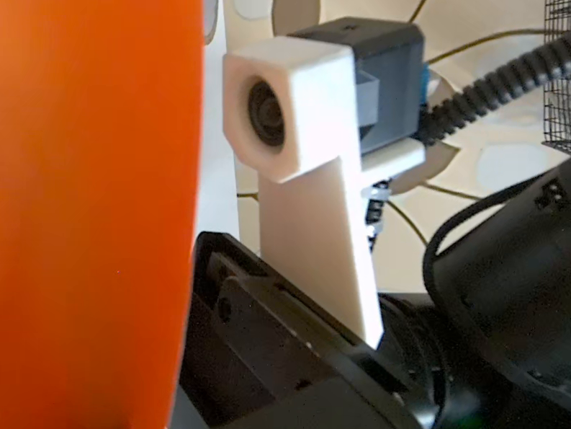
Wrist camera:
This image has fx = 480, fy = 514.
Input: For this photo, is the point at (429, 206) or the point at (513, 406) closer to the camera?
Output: the point at (513, 406)
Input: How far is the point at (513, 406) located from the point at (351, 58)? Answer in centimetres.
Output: about 12 cm
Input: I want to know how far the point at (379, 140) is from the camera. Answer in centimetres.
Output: about 16 cm
